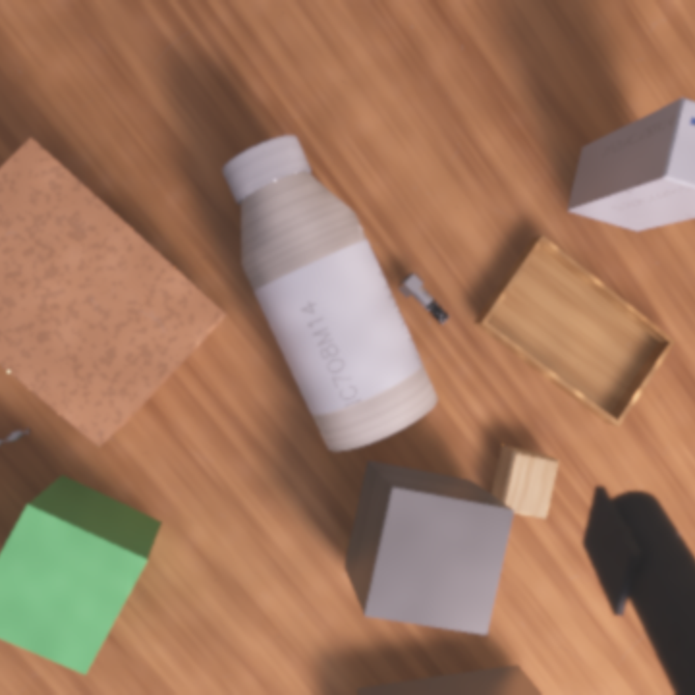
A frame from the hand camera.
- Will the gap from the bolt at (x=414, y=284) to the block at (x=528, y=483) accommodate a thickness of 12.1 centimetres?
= No.
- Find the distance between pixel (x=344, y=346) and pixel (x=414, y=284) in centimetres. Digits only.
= 5.6
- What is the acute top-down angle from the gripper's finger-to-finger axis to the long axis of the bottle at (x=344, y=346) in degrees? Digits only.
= 64
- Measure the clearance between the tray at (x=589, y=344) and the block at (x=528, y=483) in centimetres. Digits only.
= 2.7
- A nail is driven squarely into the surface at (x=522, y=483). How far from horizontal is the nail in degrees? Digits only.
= 90
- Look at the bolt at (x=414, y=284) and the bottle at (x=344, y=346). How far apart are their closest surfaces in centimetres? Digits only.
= 1.3
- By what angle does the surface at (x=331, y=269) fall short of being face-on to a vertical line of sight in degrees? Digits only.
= 7
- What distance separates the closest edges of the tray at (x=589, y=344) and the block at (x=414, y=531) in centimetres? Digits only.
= 5.6
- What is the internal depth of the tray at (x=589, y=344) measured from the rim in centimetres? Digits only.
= 0.8
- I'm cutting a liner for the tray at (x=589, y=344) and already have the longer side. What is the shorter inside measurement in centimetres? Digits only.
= 4.2
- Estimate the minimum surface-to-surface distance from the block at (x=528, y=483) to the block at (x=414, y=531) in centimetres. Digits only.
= 1.0
